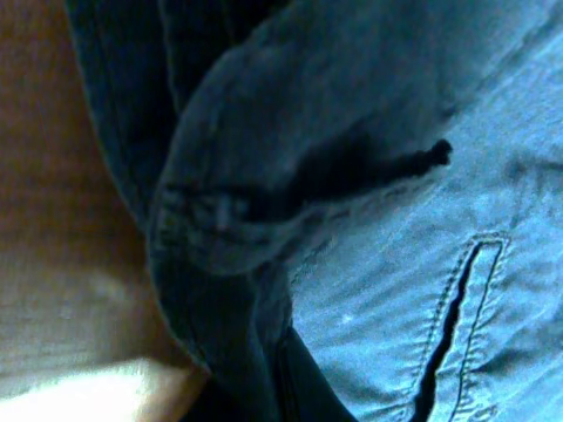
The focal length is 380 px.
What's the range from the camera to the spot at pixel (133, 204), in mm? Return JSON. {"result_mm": 68}
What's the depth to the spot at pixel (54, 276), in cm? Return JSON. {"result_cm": 6.7}
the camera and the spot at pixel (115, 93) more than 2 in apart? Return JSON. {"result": true}
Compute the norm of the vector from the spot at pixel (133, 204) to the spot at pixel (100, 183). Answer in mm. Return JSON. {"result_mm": 7}
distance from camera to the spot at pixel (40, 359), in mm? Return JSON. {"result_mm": 71}
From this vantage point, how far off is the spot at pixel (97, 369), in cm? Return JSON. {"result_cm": 7.9}
